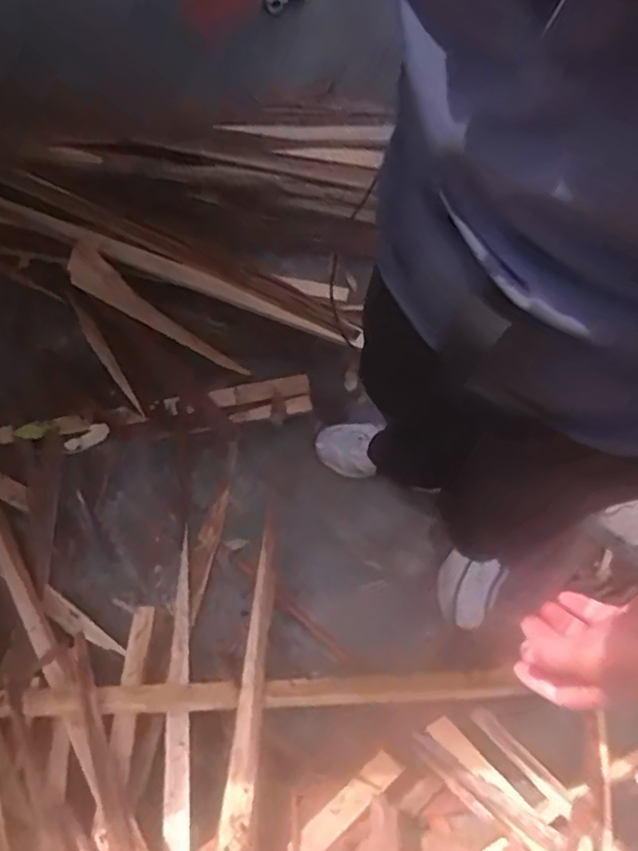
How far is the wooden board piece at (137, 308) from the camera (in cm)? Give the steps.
Edges: (78, 241), (243, 375)
True size: about 38.2 cm
Size in pixels = sqrt((243 - 78)^2 + (375 - 241)^2) = 213 px
Focal length: about 640 px
Distance from the camera = focal length * true size / size in pixels = 640 * 38.2 / 213 = 114.8 cm
